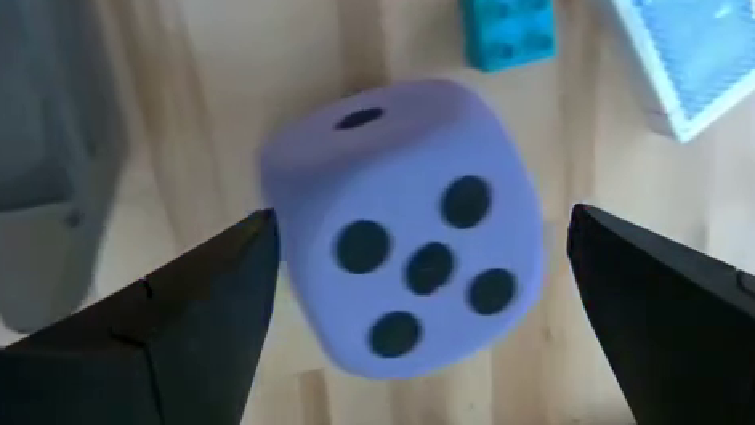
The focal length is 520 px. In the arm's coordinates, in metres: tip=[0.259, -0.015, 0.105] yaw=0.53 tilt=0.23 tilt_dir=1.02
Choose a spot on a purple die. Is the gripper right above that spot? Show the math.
Purple die: pixel (401, 194)
Where the gripper would land: (397, 178)
Offset right in the picture ≈ 0.001 m
Offset up in the picture ≈ -0.005 m
Picture right, in the arm's axes = (cos(yaw), sin(yaw)) = (cos(0.53), sin(0.53)) = (0.863, 0.506)
Picture up, in the arm's axes = (-sin(yaw), cos(yaw)) = (-0.506, 0.863)
Move = offset right × picture right + offset up × picture up = 0.001 × (0.863, 0.506) + (-0.005) × (-0.506, 0.863) = (0.003, -0.004) m
Goal = tip + move = (0.259, -0.015) + (0.003, -0.004) = (0.262, -0.019) m
Distance to move = √(0.003² + (-0.004)²) = 0.005 m
Lined up (within 0.02 m)? 0.005 < 0.02, so yes
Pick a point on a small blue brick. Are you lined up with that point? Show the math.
Small blue brick: pixel (508, 10)
Where the gripper would land: (397, 178)
Offset right in the picture ≈ 0.057 m
Offset up in the picture ≈ 0.046 m
Picture right, in the arm's axes = (cos(yaw), sin(yaw)) = (cos(0.53), sin(0.53)) = (0.863, 0.506)
Picture up, in the arm's axes = (-sin(yaw), cos(yaw)) = (-0.506, 0.863)
Move = offset right × picture right + offset up × picture up = 0.057 × (0.863, 0.506) + 0.046 × (-0.506, 0.863) = (0.026, 0.069) m
Goal = tip + move = (0.259, -0.015) + (0.026, 0.069) = (0.285, 0.054) m
Distance to move = √(0.026² + 0.069²) = 0.074 m
Lined up (within 0.02 m)? 0.074 ≥ 0.02, so no
